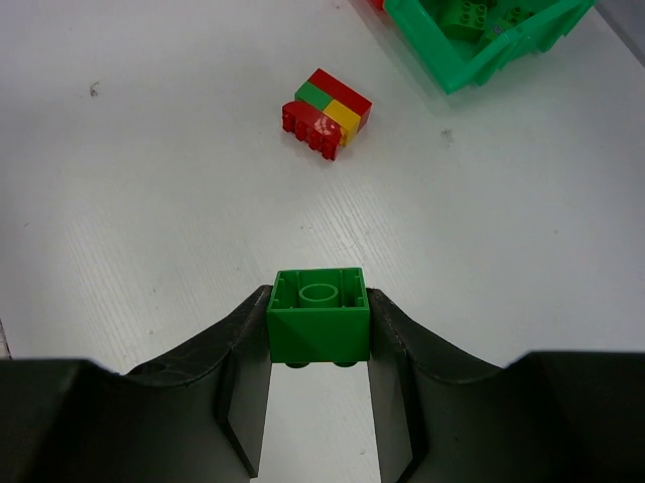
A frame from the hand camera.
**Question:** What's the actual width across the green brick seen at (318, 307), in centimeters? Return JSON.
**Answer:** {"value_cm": 3.1}

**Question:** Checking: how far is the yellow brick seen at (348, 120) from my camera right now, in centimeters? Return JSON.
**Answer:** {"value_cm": 36.3}

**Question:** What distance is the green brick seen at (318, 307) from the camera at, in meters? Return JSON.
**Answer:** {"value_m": 0.130}

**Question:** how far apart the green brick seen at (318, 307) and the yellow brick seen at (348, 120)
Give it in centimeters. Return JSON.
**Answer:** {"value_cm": 26.9}

